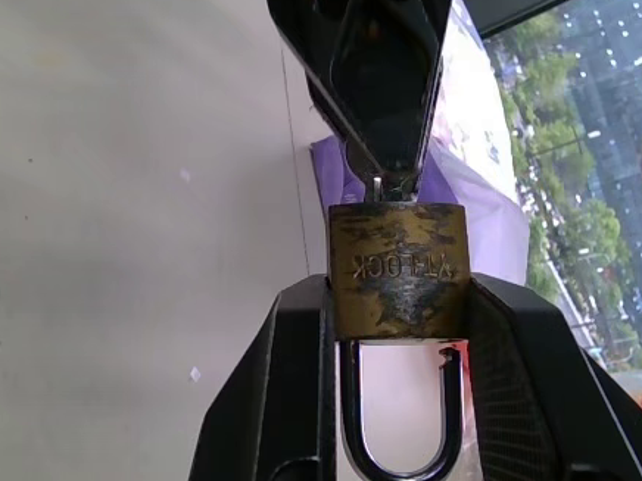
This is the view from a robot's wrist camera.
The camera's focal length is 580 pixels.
**Question:** Edge to edge, how wide is the brass padlock, in mm? A rough figure will do. Leave out the unit.
**Answer:** 24

**Question:** So how far away from us is the brass padlock in this picture, in mm? A rough figure will do. Leave out the unit.
**Answer:** 97

